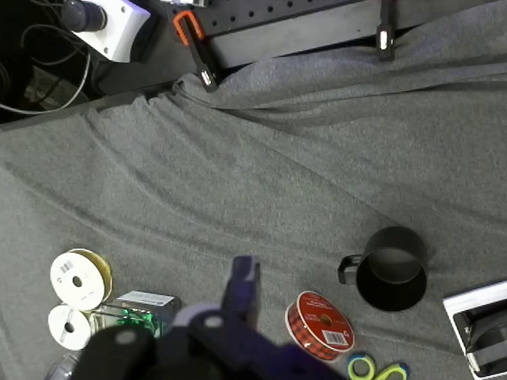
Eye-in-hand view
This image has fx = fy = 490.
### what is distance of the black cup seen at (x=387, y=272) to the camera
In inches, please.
25.5

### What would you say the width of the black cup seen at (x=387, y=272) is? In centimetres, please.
10.1

